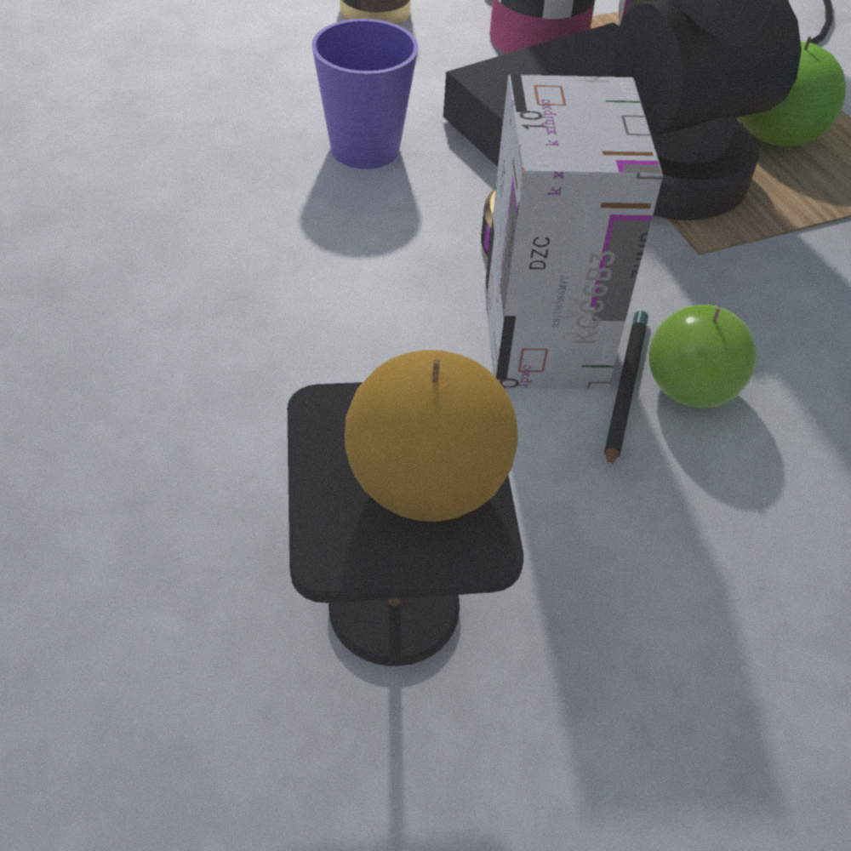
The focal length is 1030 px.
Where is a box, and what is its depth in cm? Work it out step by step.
Pixel: (567, 228)
Endpoints: (555, 387), (591, 77)
Apparent span = √((591 - 555)² + (387 - 77)²) = 312 px
True span ≈ 18.1 cm
Distance from the camera = focal length · true span / apparent span = 1030 · 18.1 / 312 = 59.8 cm
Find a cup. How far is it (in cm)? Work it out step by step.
Pixel: (364, 96)
Endpoints: (359, 19), (386, 164)
Apparent span = √((386 - 359)² + (164 - 19)²) = 147 px
True span ≈ 10.5 cm
Distance from the camera = focal length · true span / apparent span = 1030 · 10.5 / 147 = 73.6 cm
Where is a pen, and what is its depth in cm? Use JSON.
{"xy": [625, 388], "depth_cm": 62.8}
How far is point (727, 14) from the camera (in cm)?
65.4
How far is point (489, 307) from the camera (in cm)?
66.4
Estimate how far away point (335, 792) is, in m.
0.467
